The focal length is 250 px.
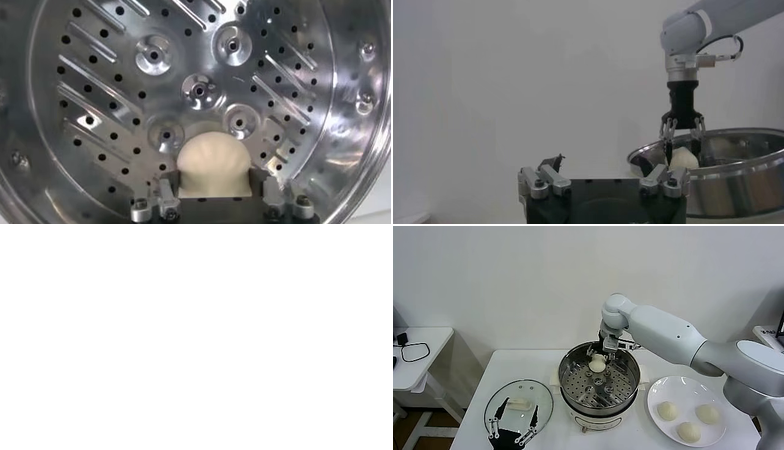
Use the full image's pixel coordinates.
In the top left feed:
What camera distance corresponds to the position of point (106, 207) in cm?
22.5

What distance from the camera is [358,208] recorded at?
1.559 feet

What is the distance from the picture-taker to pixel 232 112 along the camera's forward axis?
0.239 meters

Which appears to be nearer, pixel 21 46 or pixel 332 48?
pixel 21 46

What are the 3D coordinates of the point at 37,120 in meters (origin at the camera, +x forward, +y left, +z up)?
(0.199, 0.124, -0.007)

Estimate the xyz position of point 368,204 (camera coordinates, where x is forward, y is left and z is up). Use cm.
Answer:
(47.7, -35.5, -18.9)

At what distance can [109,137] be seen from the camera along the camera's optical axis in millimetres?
226

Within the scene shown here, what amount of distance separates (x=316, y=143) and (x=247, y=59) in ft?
0.383

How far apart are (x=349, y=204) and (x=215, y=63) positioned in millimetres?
167

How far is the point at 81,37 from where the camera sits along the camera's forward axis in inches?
8.16

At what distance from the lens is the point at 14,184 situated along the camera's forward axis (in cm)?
15.6

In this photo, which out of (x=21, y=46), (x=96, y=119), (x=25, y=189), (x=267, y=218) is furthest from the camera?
(x=96, y=119)

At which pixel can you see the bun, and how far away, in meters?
[211,156], 0.228 meters

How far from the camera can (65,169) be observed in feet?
0.689

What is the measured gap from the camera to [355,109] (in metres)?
0.221

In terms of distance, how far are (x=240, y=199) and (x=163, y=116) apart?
10.5cm

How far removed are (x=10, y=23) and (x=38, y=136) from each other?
81 mm

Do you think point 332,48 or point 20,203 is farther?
point 332,48

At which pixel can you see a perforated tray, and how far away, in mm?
(117, 93), 220 mm
